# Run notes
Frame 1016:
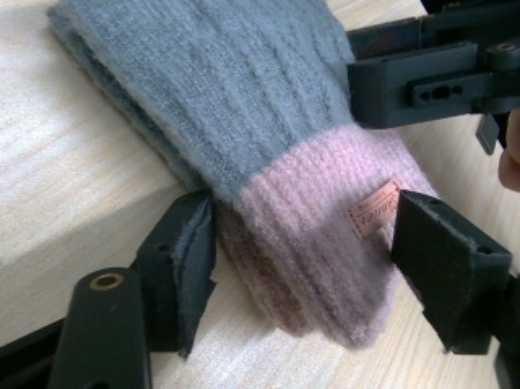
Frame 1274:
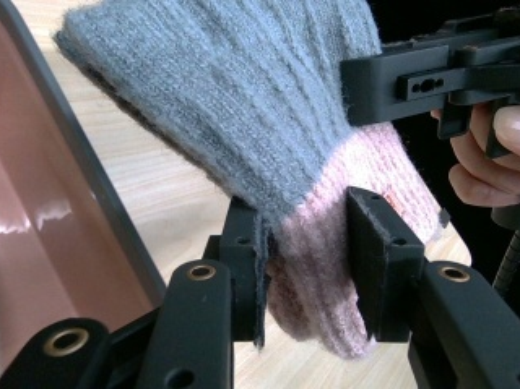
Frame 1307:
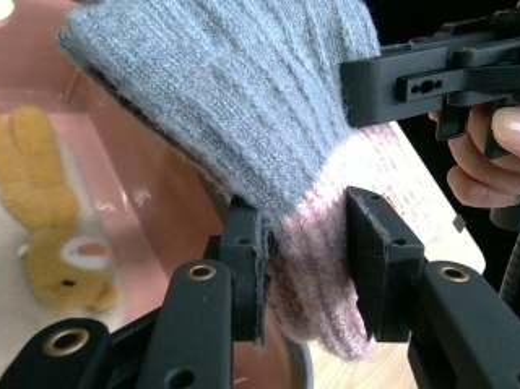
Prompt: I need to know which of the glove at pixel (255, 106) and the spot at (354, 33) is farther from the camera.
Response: the spot at (354, 33)

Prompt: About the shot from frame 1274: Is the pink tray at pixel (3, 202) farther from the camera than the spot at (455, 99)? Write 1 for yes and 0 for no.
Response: 1

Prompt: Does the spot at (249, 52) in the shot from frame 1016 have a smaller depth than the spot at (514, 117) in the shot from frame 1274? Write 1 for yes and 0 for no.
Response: 1

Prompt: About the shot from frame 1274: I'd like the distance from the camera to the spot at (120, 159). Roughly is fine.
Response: 27 cm

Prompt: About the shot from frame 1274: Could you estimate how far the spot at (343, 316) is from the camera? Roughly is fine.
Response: 9 cm

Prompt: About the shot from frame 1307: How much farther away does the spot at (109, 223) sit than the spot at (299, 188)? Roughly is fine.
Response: 15 cm

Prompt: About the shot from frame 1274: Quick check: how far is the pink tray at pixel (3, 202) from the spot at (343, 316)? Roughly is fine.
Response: 21 cm

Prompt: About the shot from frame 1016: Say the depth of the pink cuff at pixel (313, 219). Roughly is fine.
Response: 11 cm

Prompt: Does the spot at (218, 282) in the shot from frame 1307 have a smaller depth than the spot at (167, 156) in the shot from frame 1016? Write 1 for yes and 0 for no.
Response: 1

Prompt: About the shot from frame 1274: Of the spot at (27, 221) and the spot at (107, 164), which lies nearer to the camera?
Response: the spot at (27, 221)

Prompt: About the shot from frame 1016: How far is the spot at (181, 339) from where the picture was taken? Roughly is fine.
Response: 7 cm

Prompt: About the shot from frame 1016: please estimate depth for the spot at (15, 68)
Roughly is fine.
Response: 9 cm

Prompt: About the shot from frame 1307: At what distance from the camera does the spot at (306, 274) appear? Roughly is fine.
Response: 9 cm

